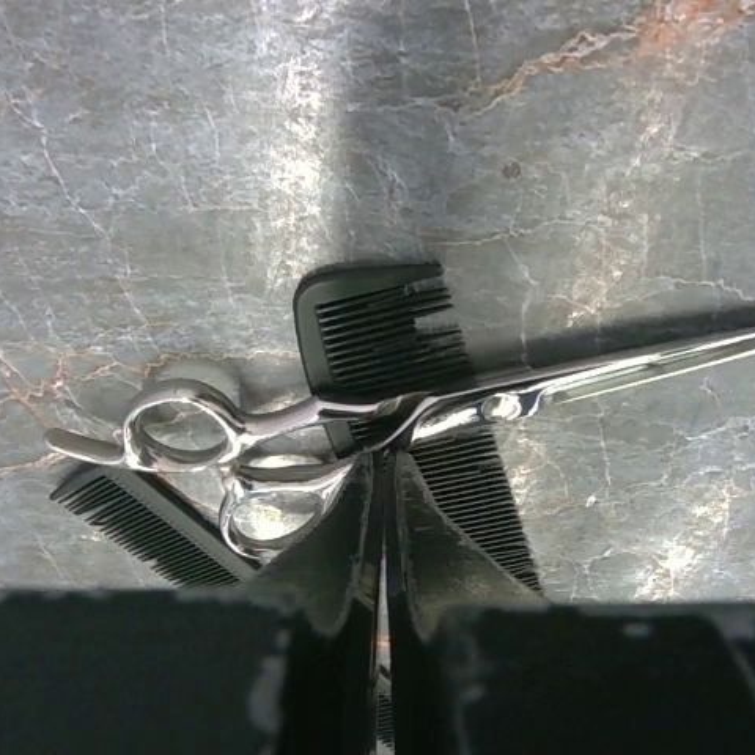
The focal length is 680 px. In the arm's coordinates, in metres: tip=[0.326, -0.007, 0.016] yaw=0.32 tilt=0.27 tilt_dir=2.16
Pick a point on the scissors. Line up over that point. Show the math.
Scissors: at (427, 416)
Where the gripper would land: (388, 442)
Gap right in the picture ~ 0.009 m
Gap up in the picture ~ 0.012 m
Picture right, in the arm's axes = (cos(yaw), sin(yaw)) = (cos(0.32), sin(0.32)) = (0.949, 0.315)
Picture up, in the arm's axes = (-sin(yaw), cos(yaw)) = (-0.315, 0.949)
Move = gap right * picture right + gap up * picture up = 0.009 * (0.949, 0.315) + 0.012 * (-0.315, 0.949) = (0.005, 0.014) m
New position = tip + move = (0.326, -0.007) + (0.005, 0.014) = (0.331, 0.007) m
Length of the move = sqrt(0.005**2 + 0.014**2) = 0.015 m
Lined up before moving (within 0.02 m)? 0.015 < 0.02, so yes
